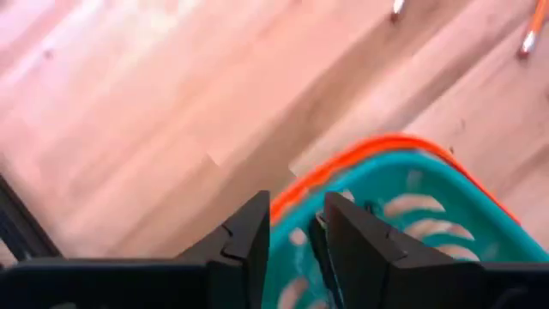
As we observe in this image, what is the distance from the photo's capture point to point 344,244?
0.084 m

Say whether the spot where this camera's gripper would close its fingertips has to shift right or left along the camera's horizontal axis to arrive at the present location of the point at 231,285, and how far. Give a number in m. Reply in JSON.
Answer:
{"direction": "left", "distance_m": 0.018}

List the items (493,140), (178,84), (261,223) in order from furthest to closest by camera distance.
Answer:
1. (178,84)
2. (493,140)
3. (261,223)

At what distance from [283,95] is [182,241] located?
6.87 inches

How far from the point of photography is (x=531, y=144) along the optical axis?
0.766 feet

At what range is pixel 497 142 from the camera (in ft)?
0.778

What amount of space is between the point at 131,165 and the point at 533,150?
371mm

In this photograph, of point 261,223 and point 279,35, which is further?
point 279,35

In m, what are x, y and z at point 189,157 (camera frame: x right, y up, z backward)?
(-0.087, 0.000, -0.276)

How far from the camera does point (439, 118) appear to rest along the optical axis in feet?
0.801

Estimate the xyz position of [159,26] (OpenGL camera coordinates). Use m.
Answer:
(-0.120, 0.134, -0.282)

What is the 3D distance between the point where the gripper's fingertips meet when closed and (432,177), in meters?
0.099

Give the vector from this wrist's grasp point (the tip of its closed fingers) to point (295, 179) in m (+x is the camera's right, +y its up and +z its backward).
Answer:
(0.007, -0.002, -0.151)

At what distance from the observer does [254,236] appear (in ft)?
0.225

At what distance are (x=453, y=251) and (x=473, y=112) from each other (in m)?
0.122

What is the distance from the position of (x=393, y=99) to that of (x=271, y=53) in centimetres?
12.1

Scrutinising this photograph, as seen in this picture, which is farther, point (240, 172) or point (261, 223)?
point (240, 172)

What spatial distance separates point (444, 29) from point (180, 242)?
1.043 ft

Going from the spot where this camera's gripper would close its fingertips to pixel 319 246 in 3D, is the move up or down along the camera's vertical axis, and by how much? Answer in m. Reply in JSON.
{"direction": "down", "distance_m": 0.061}

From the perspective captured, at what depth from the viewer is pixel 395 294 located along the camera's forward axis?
0.186ft

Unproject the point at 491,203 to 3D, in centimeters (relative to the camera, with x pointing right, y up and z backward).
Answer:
(11.4, -2.5, -14.6)

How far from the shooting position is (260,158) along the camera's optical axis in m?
0.266

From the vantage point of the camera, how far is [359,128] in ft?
0.832

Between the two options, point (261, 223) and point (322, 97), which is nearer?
point (261, 223)

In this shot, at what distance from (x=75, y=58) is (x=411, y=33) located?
1.122 feet

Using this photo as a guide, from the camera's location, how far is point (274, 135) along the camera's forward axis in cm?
26.5

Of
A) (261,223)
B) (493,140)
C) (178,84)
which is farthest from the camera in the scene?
(178,84)
